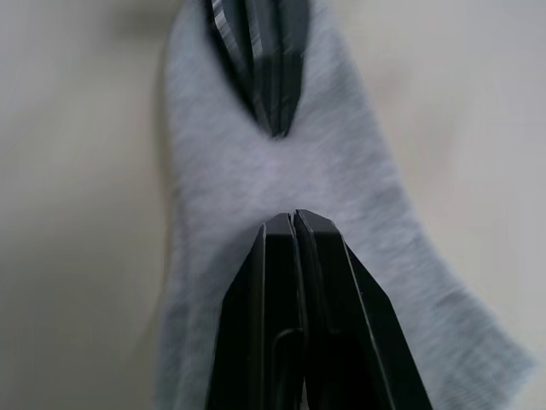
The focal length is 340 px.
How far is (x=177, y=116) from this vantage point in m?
0.098

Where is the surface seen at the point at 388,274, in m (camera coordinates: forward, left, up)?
(0.100, -0.035, -0.021)

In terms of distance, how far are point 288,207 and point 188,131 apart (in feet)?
0.122

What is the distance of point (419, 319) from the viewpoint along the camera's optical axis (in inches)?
3.71

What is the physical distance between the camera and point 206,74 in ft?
0.353

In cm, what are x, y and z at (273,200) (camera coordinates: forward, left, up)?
(10.2, 0.0, 0.1)

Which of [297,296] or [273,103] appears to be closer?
[297,296]

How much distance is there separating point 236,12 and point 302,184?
0.060 m

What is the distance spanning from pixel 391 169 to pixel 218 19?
76 mm

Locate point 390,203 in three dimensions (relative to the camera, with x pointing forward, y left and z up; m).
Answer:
(0.111, -0.039, 0.000)

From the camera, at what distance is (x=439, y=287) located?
0.098m

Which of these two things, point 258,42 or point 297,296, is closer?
point 297,296

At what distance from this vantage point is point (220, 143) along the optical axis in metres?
0.099

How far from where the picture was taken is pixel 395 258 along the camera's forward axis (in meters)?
0.102

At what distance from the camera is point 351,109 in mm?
122

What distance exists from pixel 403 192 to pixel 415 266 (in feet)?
0.084

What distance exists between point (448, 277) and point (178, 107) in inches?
3.78

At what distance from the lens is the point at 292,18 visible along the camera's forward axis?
0.108 m

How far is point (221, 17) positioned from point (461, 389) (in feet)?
0.423

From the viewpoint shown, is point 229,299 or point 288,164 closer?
point 229,299

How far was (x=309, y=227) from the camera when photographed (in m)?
0.076
